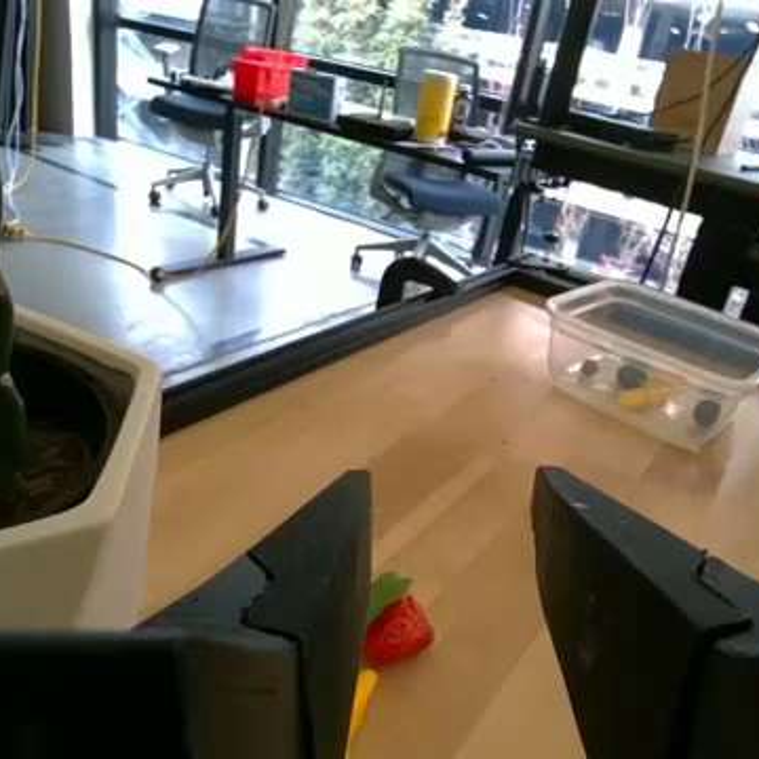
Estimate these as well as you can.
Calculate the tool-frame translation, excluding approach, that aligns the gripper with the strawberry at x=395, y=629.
left: 0.8 cm and down: 14.2 cm
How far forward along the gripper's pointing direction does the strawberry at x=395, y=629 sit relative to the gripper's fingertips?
14.2 cm
